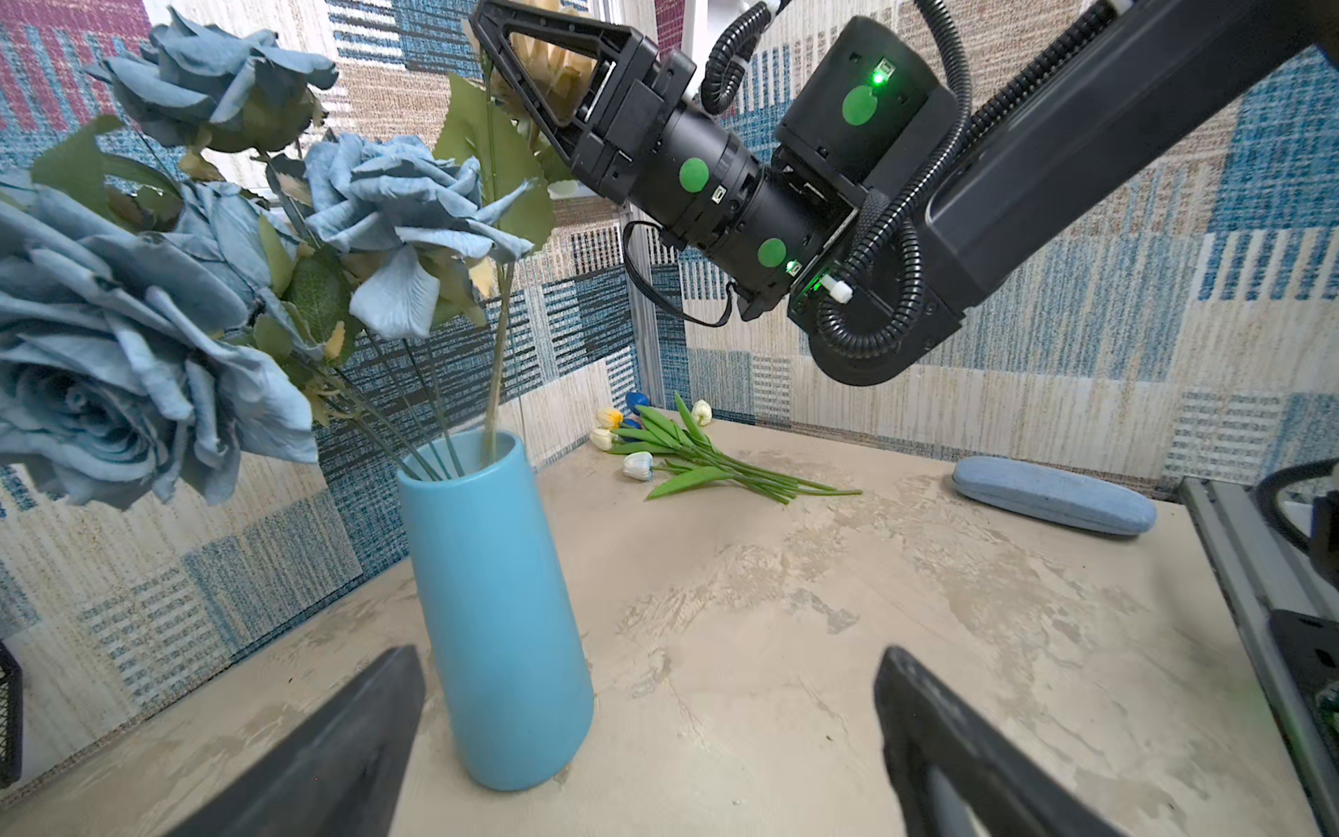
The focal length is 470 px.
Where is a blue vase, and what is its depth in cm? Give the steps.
Location: (513, 672)
Edges: (454, 435), (540, 783)
Apparent size = √((540 − 454)² + (783 − 435)²) = 358 px
Actual size ≈ 22.3 cm
Distance from the camera = focal length × actual size / apparent size = 470 × 22.3 / 358 = 29.3 cm
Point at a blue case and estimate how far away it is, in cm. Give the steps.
Location: (1053, 495)
Edges: (1048, 520), (1060, 470)
Apparent size = √((1060 − 1048)² + (520 − 470)²) = 51 px
Actual size ≈ 5.3 cm
Distance from the camera = focal length × actual size / apparent size = 470 × 5.3 / 51 = 48.8 cm
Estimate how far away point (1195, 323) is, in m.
0.474
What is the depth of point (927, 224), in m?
0.229
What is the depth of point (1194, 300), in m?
0.469
